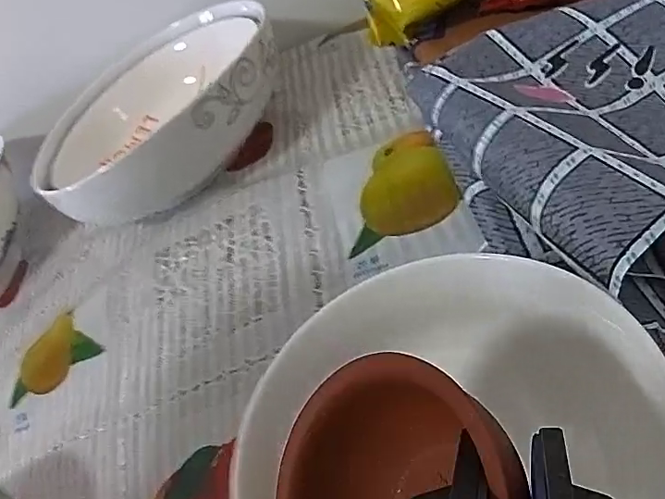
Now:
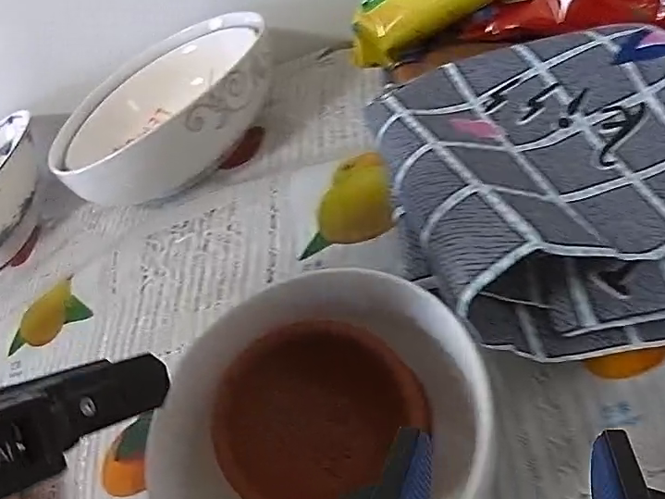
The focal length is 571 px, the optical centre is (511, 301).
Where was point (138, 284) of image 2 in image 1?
[154, 309]
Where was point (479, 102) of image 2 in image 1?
[537, 67]
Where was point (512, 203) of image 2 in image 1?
[631, 165]
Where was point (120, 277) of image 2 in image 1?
[131, 303]
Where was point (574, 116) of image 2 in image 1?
[645, 76]
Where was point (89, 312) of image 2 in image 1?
[99, 347]
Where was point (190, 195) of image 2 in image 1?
[198, 204]
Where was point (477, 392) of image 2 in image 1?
[652, 374]
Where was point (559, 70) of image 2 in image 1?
[617, 30]
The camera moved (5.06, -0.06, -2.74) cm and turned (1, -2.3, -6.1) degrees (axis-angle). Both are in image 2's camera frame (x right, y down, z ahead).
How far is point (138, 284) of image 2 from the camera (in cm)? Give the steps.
Match in image 1: (154, 309)
Lens distortion: too large to triangulate
Estimated depth ≈ 30.4 cm
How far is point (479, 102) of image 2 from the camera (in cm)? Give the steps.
Match in image 1: (537, 67)
Lens distortion: too large to triangulate
Estimated depth ≈ 28.3 cm
